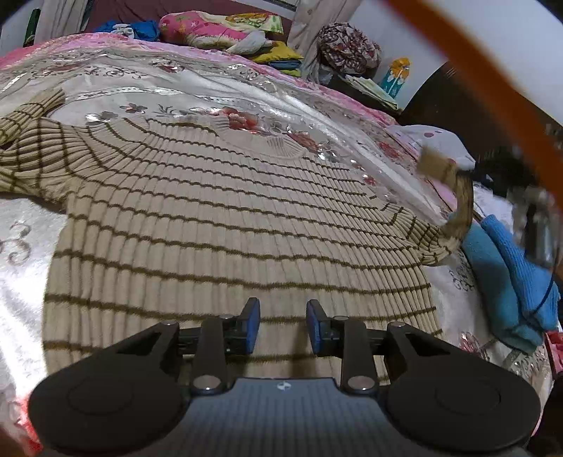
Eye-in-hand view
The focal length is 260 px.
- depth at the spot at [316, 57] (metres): 1.62
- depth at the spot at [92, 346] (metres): 0.10
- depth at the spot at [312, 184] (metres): 0.32
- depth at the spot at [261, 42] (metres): 1.24
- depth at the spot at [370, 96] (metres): 1.33
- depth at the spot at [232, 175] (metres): 0.26
